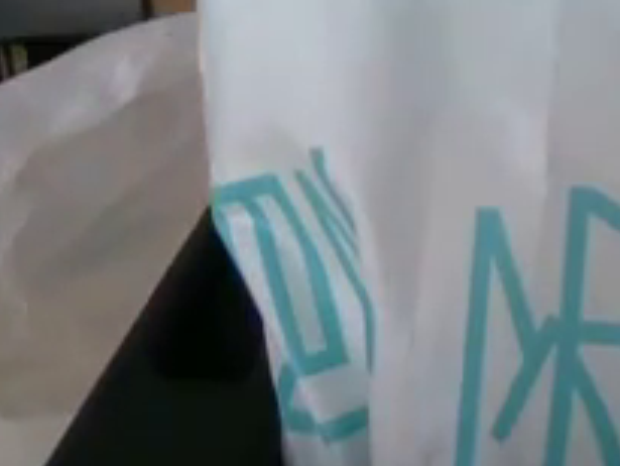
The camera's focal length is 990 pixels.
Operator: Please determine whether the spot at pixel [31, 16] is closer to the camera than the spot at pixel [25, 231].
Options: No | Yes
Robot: No
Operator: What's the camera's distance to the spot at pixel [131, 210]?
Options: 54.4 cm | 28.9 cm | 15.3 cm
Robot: 54.4 cm
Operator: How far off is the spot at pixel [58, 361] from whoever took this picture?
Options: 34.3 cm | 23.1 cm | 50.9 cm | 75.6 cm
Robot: 50.9 cm
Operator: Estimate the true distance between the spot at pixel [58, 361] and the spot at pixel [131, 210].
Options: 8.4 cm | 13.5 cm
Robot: 8.4 cm
